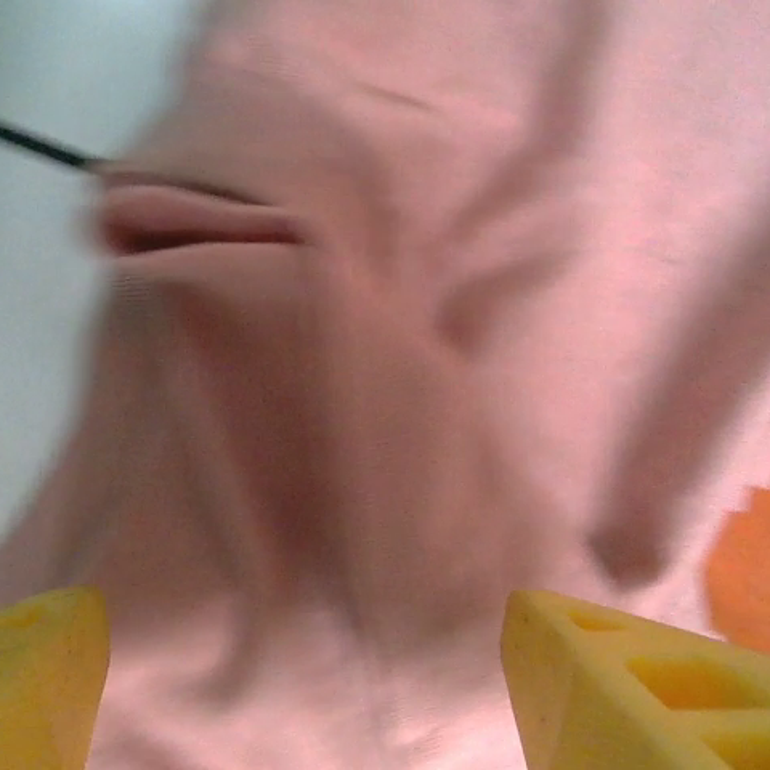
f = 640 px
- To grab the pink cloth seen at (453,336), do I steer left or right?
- Right
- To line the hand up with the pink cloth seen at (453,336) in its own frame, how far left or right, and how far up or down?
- Right by 32 millimeters, then up by 22 millimeters
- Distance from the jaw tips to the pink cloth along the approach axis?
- 59 millimeters
